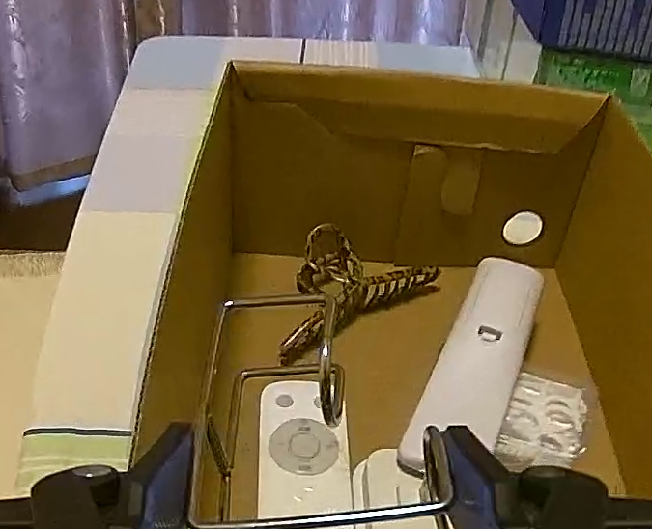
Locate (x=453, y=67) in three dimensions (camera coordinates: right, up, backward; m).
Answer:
(0.121, 0.187, -0.662)

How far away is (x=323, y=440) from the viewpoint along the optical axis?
32.7 centimetres

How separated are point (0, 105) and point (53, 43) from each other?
0.207m

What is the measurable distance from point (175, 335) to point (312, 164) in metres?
0.179

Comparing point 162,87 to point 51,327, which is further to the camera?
point 162,87

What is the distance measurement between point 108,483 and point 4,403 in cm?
64.4

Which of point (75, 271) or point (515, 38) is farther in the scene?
point (515, 38)

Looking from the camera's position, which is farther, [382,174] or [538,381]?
[382,174]

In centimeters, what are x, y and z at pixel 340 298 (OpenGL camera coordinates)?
(0.8, -1.9, -40.1)

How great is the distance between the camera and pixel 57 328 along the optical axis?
0.388m

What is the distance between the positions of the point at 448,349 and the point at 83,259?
0.233m

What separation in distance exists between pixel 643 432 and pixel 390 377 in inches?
5.33

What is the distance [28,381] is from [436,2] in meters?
1.172

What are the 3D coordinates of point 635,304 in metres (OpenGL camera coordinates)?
(0.154, -0.020, -0.337)

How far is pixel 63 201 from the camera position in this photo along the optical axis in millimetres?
1708

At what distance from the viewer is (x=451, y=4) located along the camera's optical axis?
1.472 metres

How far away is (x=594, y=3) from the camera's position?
464 millimetres

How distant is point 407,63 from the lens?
66.4cm

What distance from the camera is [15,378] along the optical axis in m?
0.692

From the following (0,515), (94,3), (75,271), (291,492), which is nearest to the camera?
(0,515)

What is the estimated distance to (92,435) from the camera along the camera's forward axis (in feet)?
1.109

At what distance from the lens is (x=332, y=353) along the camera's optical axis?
1.251 feet

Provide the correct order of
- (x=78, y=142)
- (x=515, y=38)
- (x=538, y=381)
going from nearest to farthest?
(x=538, y=381) < (x=515, y=38) < (x=78, y=142)
